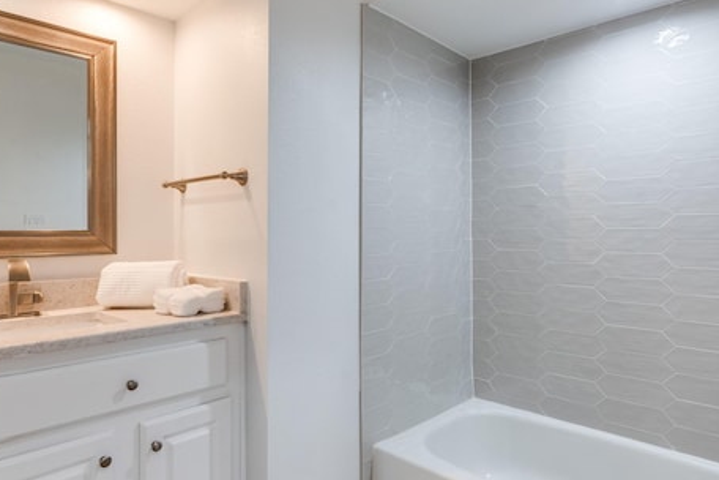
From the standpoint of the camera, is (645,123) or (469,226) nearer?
(645,123)

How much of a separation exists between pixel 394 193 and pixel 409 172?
13cm

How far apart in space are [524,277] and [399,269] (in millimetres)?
637

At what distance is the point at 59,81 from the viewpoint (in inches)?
70.1

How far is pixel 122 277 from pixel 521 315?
5.60ft

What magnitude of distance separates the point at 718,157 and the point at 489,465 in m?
1.60

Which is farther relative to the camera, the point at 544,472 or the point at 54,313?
the point at 544,472

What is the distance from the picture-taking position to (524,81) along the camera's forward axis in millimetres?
2202

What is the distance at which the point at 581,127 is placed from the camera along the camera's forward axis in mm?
2024

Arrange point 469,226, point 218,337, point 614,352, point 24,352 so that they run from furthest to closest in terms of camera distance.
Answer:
1. point 469,226
2. point 614,352
3. point 218,337
4. point 24,352

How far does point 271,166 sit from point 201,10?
799 millimetres

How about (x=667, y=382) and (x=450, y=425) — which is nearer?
(x=667, y=382)

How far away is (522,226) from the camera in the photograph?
2.21m

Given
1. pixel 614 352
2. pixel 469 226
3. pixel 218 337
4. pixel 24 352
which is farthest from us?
pixel 469 226

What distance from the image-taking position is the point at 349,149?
182 cm

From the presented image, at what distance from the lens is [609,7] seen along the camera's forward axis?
5.99 feet

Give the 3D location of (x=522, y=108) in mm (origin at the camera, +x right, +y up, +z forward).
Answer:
(775, 622, 2206)

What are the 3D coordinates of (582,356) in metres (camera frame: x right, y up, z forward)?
(0.98, -0.51, 2.02)

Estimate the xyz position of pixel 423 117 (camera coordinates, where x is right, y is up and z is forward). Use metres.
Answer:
(0.29, 0.55, 2.13)

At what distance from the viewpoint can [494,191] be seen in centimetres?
231

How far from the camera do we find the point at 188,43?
77.6 inches

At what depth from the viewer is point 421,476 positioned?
173 cm

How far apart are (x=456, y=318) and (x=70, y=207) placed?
1712 mm
